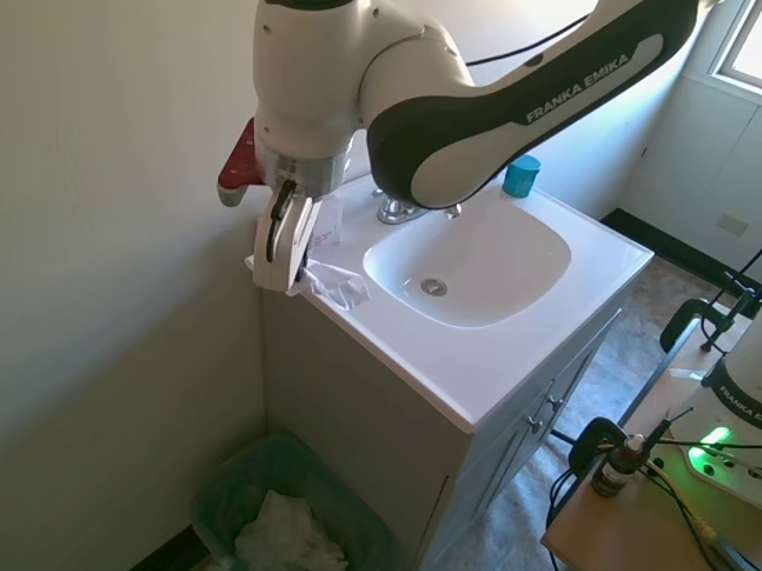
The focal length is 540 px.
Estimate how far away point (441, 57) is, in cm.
43.7
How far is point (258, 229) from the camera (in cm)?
48.8
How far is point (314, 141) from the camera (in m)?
0.463
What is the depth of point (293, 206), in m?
0.508
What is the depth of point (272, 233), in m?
0.472
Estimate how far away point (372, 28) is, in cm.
41.6
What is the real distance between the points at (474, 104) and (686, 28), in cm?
16.1
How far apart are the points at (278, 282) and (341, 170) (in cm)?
12.2
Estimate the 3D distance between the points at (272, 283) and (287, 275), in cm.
2.0
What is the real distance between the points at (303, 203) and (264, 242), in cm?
5.4
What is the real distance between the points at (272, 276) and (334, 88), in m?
0.183
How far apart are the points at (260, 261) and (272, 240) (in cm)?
3.8
